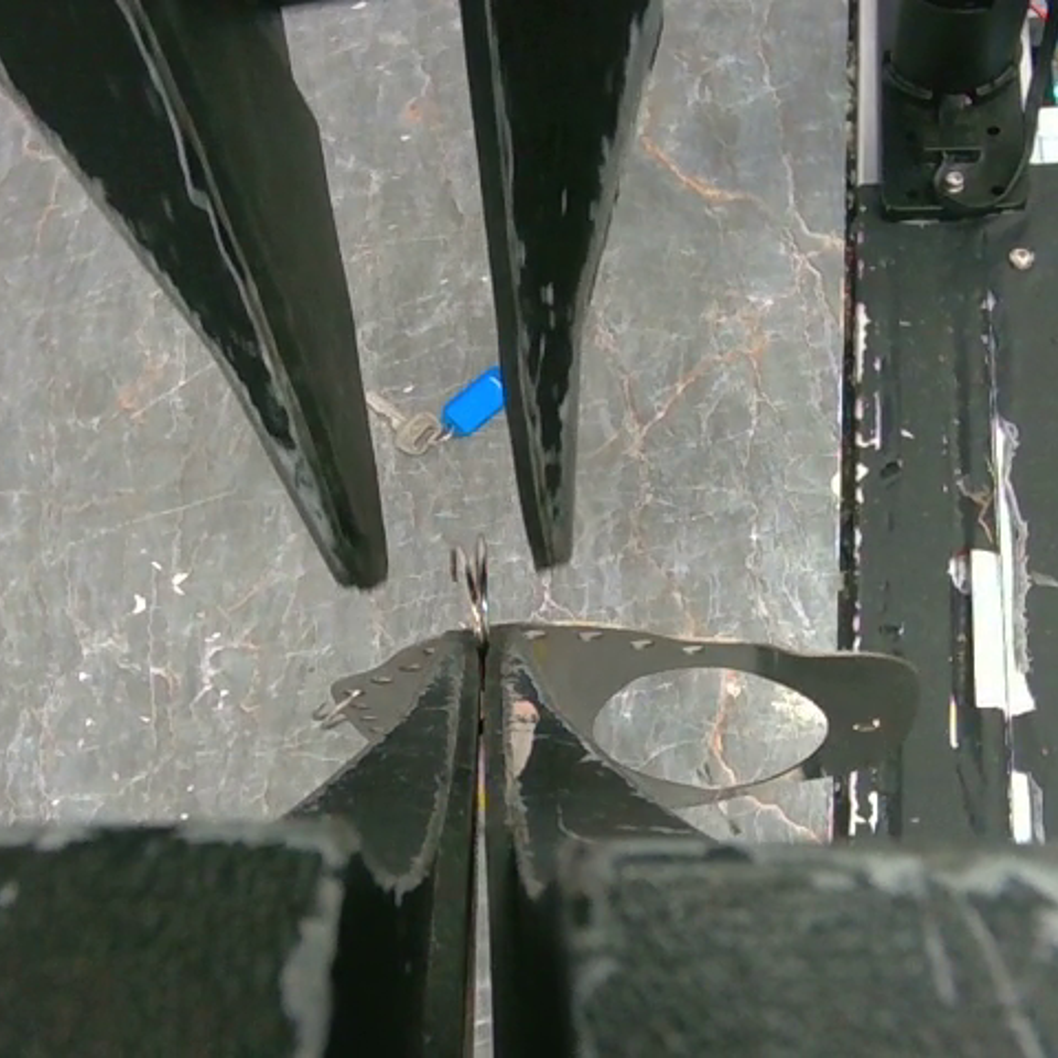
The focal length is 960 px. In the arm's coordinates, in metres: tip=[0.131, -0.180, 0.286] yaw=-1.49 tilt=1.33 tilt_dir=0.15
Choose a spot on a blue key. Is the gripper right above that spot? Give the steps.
Blue key: pixel (477, 402)
Going straight down, the gripper lands at: (661, 854)
Offset right in the picture: about -0.079 m
Offset up in the picture: about 0.229 m
Picture right, in the arm's axes = (cos(yaw), sin(yaw)) = (cos(-1.49), sin(-1.49)) = (0.081, -0.997)
Picture up, in the arm's axes = (-sin(yaw), cos(yaw)) = (0.997, 0.081)
Move = offset right * picture right + offset up * picture up = -0.079 * (0.081, -0.997) + 0.229 * (0.997, 0.081) = (0.222, 0.097) m
Goal = tip + move = (0.131, -0.180) + (0.222, 0.097) = (0.353, -0.083) m
Distance to move = sqrt(0.222^2 + 0.097^2) = 0.242 m
Lined up (within 0.02 m)? 0.242 >= 0.02, so no
